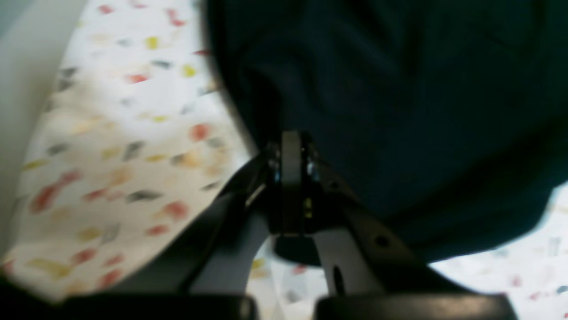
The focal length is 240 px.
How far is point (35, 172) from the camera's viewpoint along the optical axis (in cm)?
17.5

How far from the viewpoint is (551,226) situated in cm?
15.3

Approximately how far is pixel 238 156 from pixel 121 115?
3.68 inches

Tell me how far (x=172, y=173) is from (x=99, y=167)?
0.05 metres

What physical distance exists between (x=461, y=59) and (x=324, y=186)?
179 millimetres

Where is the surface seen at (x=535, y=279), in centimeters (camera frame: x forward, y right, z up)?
(14.8, 15.5, -7.3)

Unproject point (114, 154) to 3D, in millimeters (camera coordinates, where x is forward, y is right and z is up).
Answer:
(174, -126, 6)

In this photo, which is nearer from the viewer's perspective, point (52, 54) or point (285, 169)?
point (285, 169)

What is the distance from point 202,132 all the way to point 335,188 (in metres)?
0.13

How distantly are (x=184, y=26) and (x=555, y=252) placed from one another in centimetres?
30.7

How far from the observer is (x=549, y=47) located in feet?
0.59

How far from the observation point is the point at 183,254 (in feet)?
0.19

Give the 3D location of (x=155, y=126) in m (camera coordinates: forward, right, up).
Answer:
(0.179, -0.099, 0.027)

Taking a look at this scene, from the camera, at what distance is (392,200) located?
167mm

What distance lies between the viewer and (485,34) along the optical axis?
18.7 cm

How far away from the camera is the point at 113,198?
16.9cm

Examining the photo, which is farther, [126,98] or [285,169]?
[126,98]

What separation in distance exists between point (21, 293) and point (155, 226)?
3.29 inches

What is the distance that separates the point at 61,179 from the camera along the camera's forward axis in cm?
16.6

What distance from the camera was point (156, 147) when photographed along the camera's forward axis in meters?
0.18

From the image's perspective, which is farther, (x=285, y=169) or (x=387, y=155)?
(x=387, y=155)
